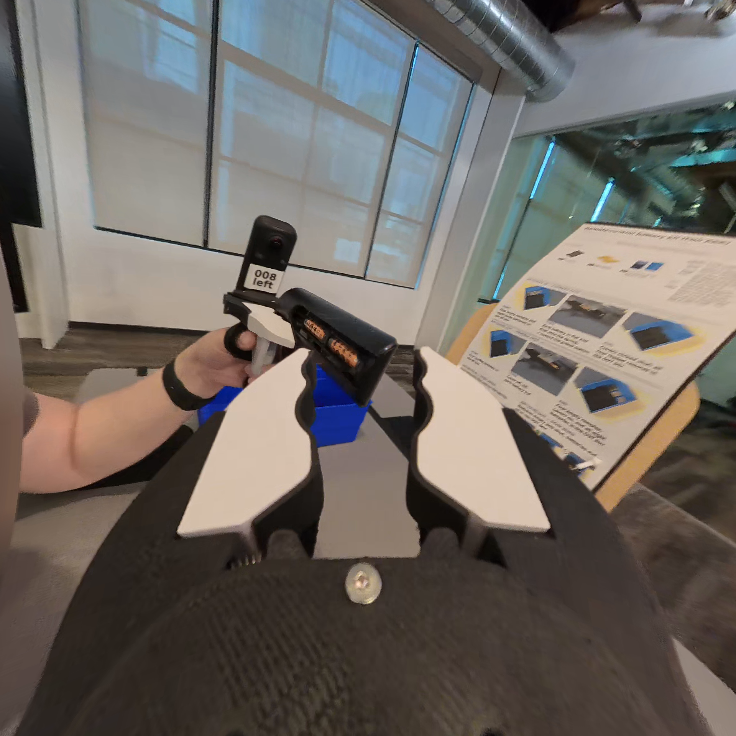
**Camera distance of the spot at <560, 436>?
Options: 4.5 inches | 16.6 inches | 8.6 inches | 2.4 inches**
16.6 inches

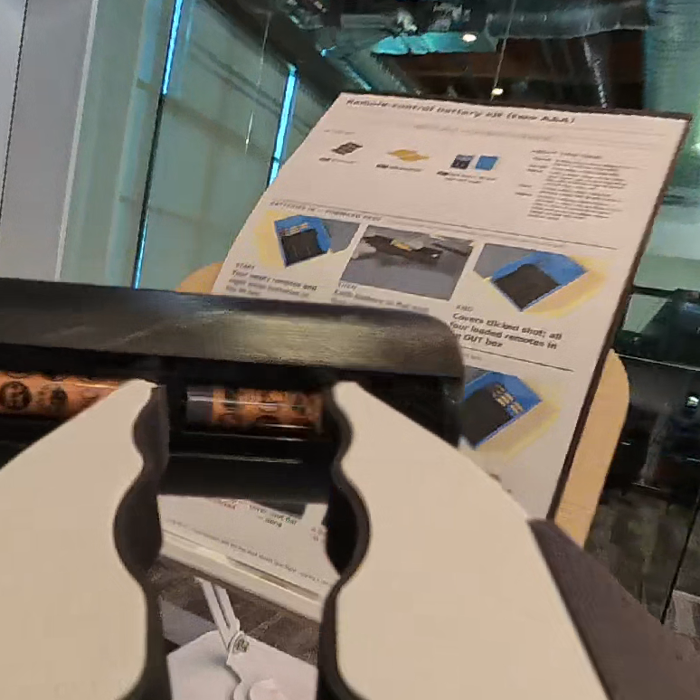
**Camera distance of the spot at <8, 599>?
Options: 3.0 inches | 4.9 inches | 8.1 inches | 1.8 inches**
3.0 inches

